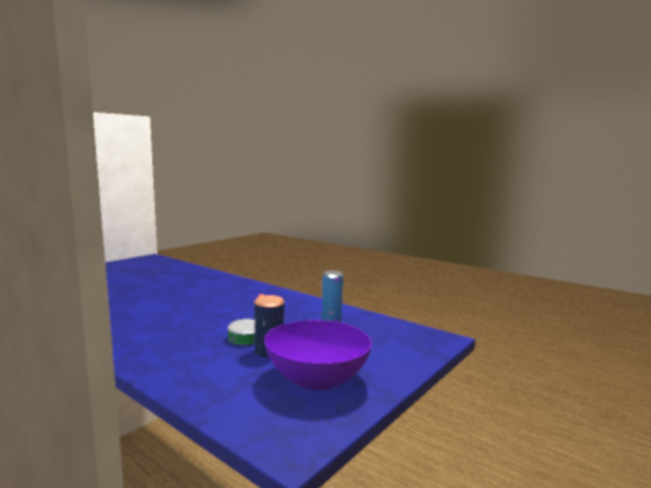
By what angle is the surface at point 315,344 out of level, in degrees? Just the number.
51
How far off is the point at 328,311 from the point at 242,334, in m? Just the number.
0.249
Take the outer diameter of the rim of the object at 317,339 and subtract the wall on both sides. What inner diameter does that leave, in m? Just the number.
0.202
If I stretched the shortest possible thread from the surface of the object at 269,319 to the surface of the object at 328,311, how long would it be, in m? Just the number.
0.183
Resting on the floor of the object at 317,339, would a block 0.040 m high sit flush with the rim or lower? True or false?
True
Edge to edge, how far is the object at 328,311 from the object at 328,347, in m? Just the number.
0.183
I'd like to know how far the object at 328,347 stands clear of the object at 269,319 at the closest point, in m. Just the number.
0.021
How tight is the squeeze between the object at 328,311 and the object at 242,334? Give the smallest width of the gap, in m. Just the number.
0.176
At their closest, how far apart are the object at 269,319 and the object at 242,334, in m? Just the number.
0.016
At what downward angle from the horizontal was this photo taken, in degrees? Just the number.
11
